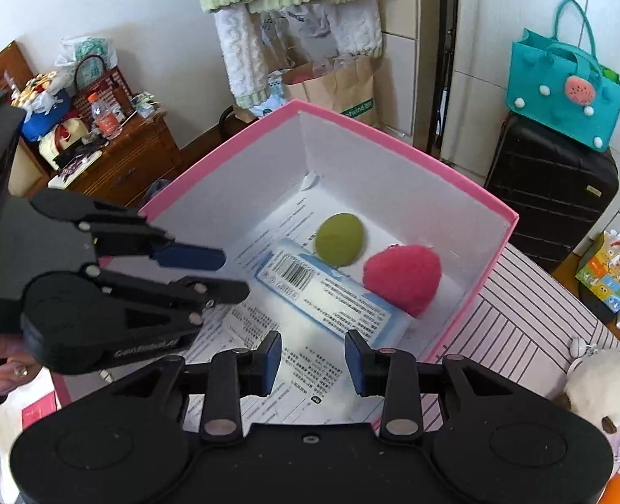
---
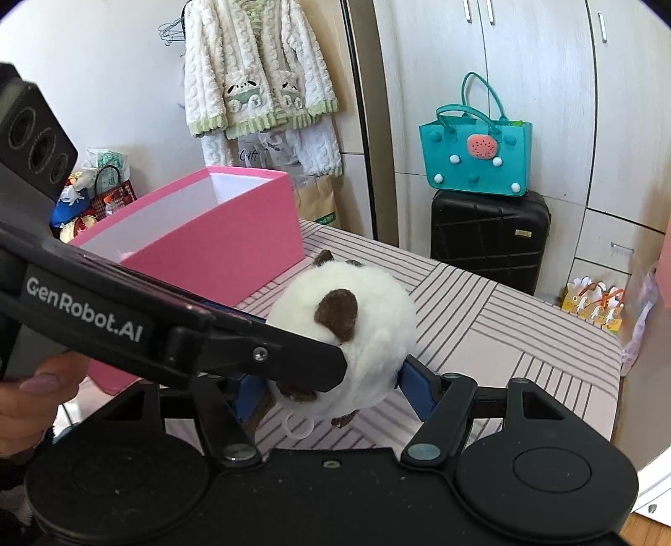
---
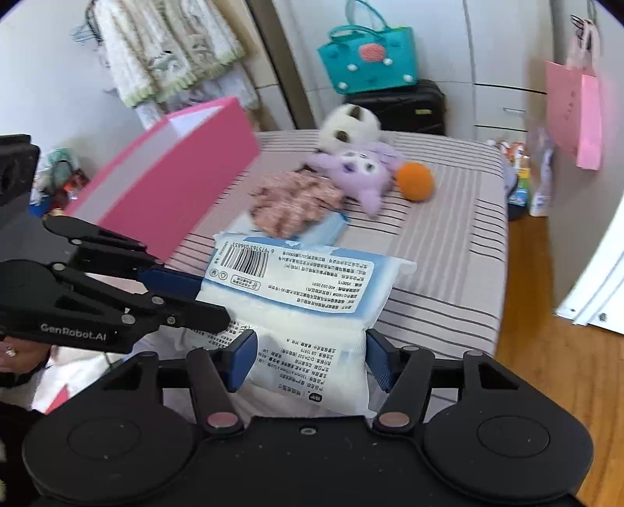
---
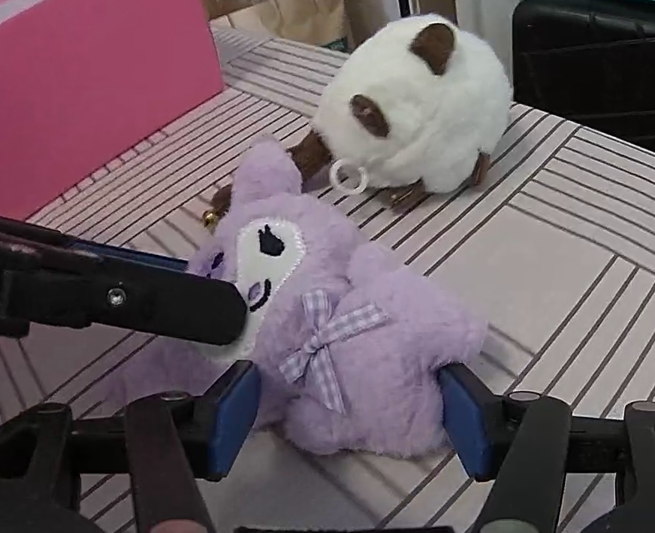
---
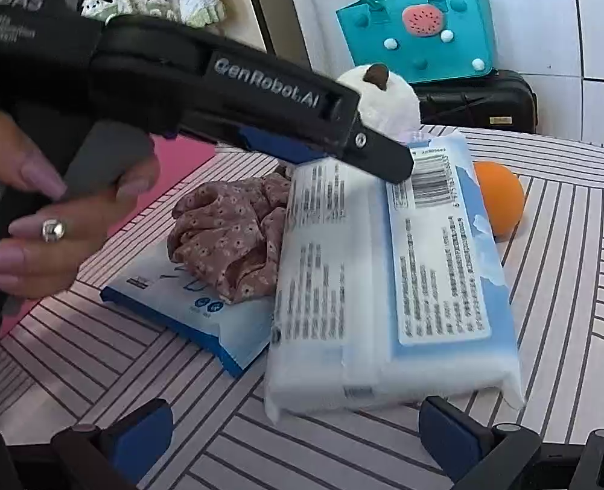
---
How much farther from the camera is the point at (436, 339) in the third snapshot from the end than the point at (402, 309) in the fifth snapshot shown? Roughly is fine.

3 cm

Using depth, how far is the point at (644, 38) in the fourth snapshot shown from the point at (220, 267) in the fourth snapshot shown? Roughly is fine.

about 74 cm

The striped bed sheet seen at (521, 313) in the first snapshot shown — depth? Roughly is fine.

about 23 cm

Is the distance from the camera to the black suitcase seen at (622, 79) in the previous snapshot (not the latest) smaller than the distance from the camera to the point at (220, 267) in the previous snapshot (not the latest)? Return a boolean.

false

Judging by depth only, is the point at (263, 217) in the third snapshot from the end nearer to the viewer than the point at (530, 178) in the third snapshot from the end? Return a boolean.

true

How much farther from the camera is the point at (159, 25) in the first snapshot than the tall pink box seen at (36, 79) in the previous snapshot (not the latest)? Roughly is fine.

62 cm

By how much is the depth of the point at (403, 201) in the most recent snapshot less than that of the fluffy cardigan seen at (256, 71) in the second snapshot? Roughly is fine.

65 cm

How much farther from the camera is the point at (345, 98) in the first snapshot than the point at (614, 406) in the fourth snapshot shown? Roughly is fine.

79 cm

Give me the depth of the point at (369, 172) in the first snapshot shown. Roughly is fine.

about 25 cm

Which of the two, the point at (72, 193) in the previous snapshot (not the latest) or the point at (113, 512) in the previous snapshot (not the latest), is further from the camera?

the point at (72, 193) in the previous snapshot (not the latest)

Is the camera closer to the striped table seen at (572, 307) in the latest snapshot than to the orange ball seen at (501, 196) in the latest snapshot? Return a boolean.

true

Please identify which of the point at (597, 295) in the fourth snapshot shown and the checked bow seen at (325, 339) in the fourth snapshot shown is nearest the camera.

the checked bow seen at (325, 339) in the fourth snapshot shown

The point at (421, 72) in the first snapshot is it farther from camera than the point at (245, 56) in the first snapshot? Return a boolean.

true

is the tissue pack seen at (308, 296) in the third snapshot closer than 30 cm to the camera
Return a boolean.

true

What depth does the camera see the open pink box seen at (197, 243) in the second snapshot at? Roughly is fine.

about 27 cm

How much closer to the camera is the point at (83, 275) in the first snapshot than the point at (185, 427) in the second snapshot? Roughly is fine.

9 cm

